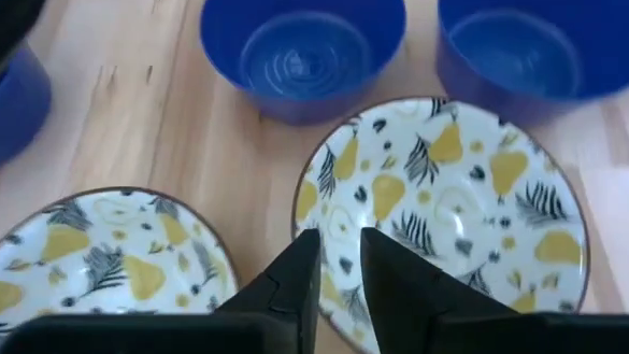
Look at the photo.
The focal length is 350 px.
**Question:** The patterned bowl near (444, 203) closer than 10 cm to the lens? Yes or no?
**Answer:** no

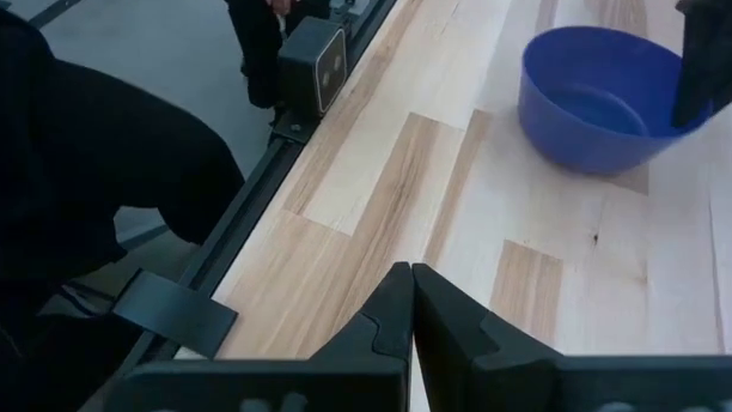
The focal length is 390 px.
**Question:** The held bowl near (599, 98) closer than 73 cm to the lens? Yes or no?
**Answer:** yes

